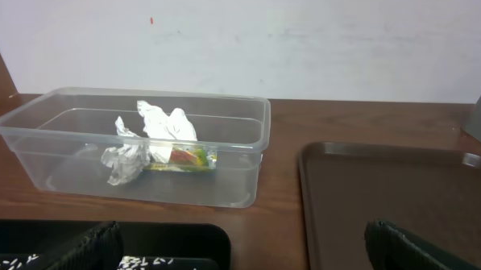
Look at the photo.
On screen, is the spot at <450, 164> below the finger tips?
No
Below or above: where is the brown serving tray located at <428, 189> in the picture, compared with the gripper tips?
Above
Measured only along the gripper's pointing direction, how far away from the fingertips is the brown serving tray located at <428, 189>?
22.3 centimetres
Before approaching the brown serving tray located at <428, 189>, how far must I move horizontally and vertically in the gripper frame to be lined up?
Right 25.7 centimetres; down 14.6 centimetres
